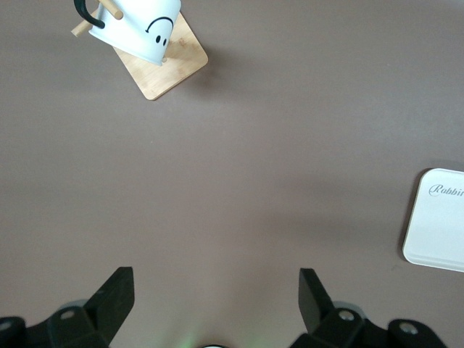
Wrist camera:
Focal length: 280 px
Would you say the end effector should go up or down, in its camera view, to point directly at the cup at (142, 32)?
Shift up.
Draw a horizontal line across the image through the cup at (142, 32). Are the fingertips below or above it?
The fingertips appear below the cup at (142, 32) in the image.
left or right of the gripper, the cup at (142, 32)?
Pretty sure it's left.
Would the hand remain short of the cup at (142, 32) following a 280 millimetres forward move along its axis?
no
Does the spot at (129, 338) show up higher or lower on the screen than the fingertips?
The spot at (129, 338) is lower in the photo.
